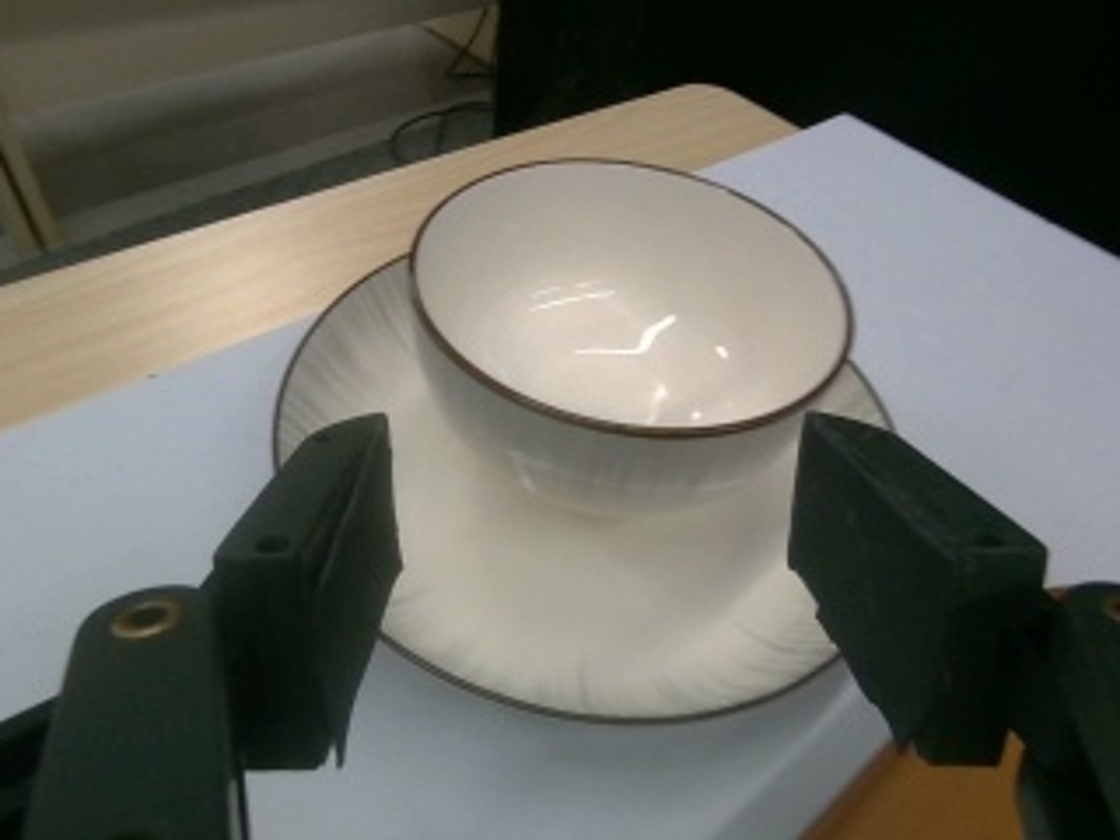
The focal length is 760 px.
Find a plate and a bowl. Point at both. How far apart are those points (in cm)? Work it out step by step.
Plate: at (589, 617), depth ≈ 20.3 cm
Bowl: at (631, 309), depth ≈ 24.3 cm
Gap across the image ≈ 9.0 cm
Depth gap = 24.3 - 20.3 = 4.0 cm
Straight-line distance = sqrt(gap across the image^2 + depth gap^2) = sqrt(9.0^2 + 4.0^2) = 9.8 cm
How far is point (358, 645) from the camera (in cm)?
7.7
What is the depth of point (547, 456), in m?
0.174
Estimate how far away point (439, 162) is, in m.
0.398
